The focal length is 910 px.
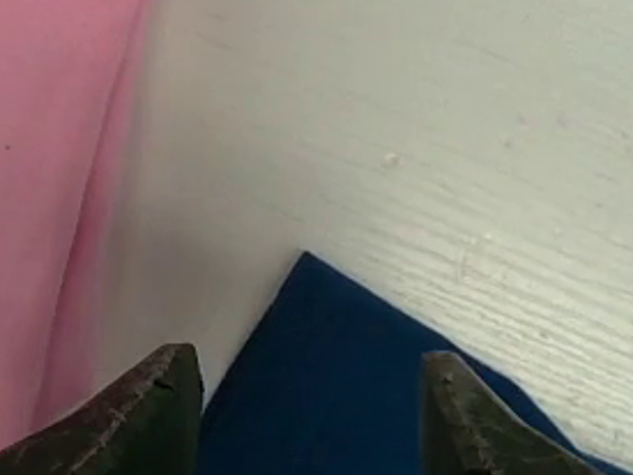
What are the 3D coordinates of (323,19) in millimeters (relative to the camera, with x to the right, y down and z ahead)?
(2, -58, 243)

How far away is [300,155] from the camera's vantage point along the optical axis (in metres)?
0.242

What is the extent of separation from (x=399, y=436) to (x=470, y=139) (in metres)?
0.081

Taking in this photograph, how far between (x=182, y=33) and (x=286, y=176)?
47 millimetres

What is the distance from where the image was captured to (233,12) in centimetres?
24.4

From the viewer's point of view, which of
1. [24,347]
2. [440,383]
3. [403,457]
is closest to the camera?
[440,383]

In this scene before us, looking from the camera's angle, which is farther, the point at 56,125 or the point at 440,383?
the point at 56,125

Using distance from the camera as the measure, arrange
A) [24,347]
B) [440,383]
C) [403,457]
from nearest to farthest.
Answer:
[440,383]
[24,347]
[403,457]

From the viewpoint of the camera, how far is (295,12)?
243 mm

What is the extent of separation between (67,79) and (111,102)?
1.1 cm

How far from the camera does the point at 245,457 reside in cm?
23.8

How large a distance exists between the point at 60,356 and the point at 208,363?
46mm

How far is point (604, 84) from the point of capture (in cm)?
24.2

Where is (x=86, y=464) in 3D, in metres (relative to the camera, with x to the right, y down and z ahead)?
(-0.024, 0.024, 0.095)

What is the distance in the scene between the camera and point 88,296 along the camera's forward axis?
0.696 ft

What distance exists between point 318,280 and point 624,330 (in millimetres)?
83

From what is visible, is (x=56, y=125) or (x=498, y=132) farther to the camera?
(x=498, y=132)

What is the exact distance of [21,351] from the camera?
0.192 m

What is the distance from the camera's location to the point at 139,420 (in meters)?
0.116

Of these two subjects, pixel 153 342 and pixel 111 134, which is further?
pixel 153 342

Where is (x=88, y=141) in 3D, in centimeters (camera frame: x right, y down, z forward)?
(-5.0, -2.1, 19.9)

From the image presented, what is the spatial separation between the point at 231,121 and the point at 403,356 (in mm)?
77

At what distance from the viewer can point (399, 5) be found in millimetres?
243
